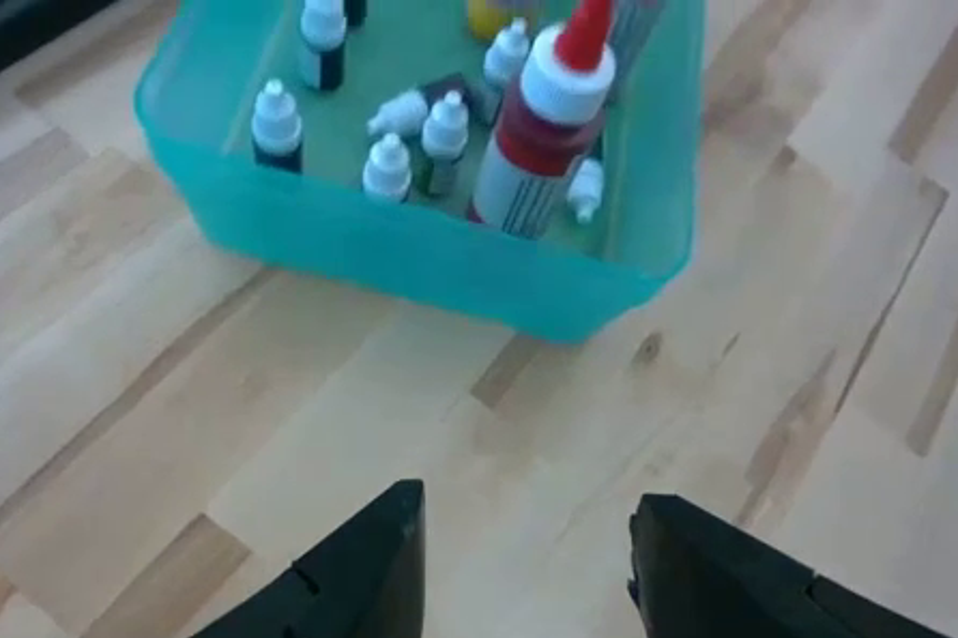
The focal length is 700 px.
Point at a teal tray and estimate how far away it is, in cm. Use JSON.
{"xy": [557, 286], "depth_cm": 24.3}
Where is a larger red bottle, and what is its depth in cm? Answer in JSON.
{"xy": [550, 119], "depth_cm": 22.1}
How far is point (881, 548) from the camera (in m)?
0.286
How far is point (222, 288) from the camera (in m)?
0.267
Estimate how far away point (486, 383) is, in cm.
27.6
